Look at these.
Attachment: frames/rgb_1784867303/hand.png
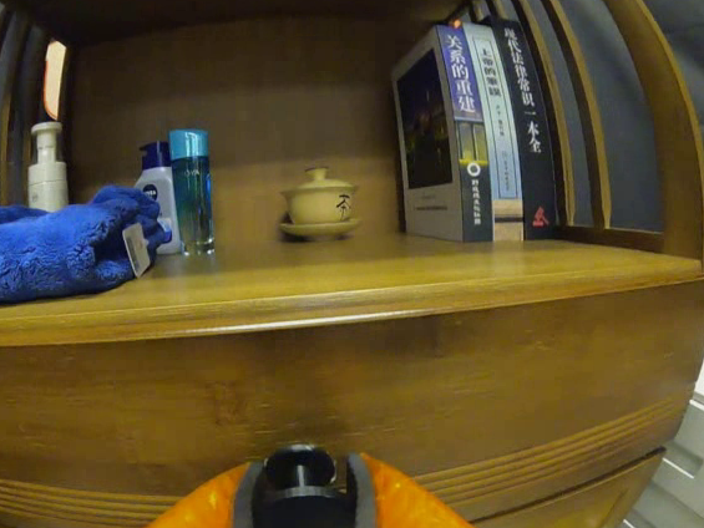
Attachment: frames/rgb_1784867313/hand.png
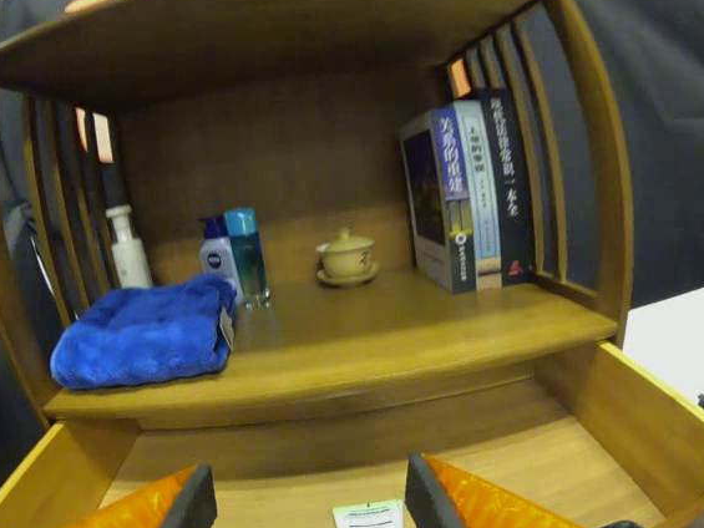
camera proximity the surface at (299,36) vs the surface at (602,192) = surface at (602,192)
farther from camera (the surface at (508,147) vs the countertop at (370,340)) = surface at (508,147)
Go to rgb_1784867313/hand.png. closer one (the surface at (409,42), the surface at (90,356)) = surface at (90,356)
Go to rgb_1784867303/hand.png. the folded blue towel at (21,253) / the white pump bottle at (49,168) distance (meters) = 0.259
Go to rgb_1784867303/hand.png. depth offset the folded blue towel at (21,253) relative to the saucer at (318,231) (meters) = -0.268
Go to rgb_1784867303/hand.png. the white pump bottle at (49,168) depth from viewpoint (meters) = 0.343
